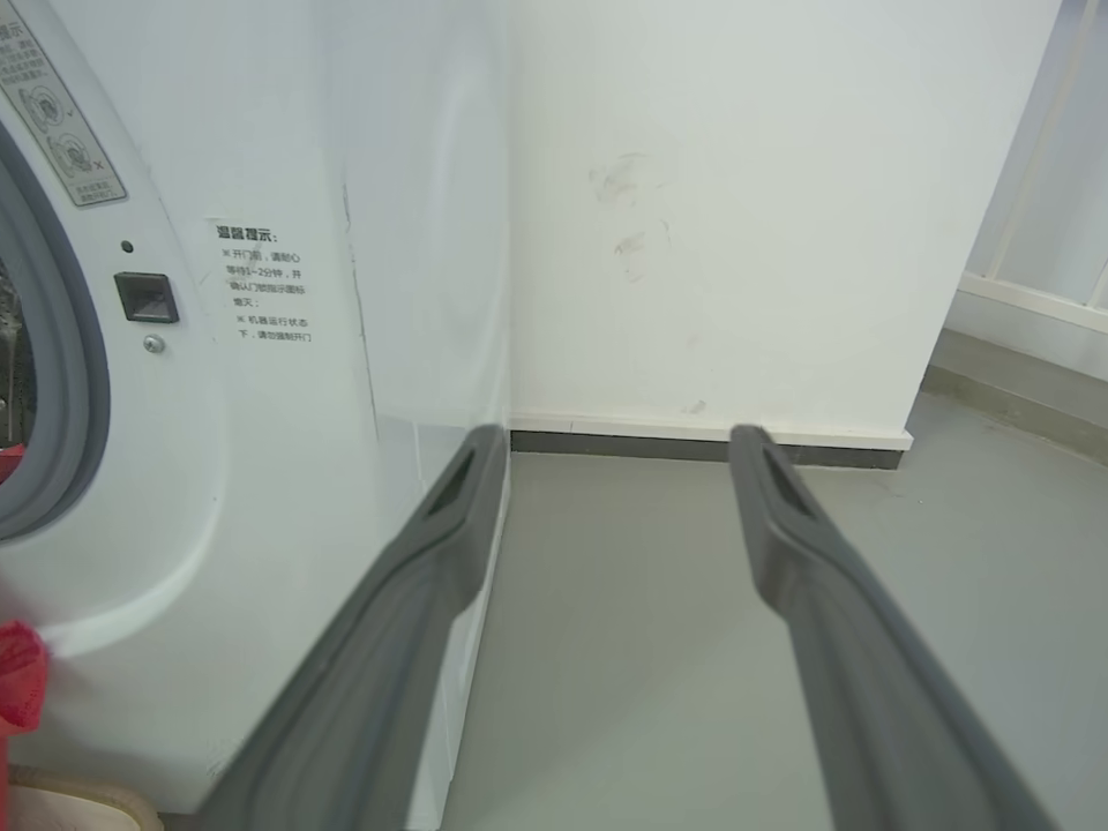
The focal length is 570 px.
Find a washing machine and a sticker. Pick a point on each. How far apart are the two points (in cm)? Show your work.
Washing machine: at (189, 180), depth: about 20.7 cm
Sticker: at (267, 269), depth: about 22.5 cm
Difference across the image: about 3.5 cm
Depth difference = 22.5 - 20.7 = 1.8 cm
Distance = sqrt(difference across the image^2 + depth difference^2) = sqrt(3.5^2 + 1.8^2) = 3.9 cm
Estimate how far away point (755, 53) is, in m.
0.74
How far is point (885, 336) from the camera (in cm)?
92.9
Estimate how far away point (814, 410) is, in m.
0.99
